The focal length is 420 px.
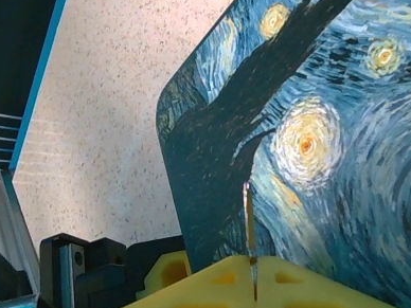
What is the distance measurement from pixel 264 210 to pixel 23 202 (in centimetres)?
50.4

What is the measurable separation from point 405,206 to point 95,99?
0.368 meters

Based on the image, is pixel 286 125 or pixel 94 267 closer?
pixel 286 125

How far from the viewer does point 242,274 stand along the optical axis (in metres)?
0.083

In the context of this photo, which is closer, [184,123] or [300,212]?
[300,212]

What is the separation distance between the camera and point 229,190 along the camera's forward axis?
0.128 meters

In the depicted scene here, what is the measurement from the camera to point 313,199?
0.102 m

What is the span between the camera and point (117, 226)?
1.132 ft

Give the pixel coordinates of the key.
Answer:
(249, 221)

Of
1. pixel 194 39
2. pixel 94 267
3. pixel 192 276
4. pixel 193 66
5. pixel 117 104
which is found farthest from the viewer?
pixel 117 104

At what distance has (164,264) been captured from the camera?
17.0 centimetres

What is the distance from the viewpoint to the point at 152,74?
33.1 centimetres

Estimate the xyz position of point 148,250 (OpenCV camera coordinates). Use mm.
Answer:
(-23, 38, 173)

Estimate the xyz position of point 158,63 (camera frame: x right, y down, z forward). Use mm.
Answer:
(-36, -71, 324)

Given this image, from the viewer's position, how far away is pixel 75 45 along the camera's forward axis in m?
0.479

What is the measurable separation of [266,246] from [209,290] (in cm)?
3.9

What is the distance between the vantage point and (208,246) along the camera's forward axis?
0.134 meters

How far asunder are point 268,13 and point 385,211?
2.67 inches
